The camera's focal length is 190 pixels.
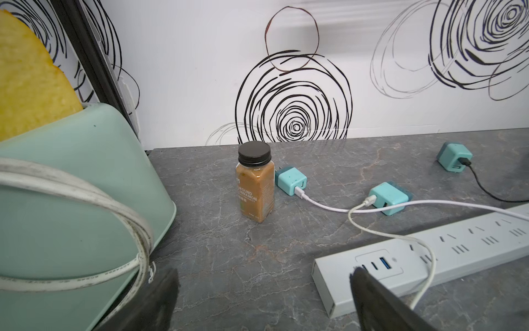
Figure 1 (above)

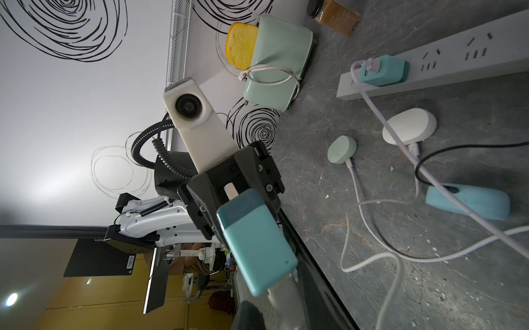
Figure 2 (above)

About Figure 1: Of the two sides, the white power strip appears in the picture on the right.
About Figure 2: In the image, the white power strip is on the right.
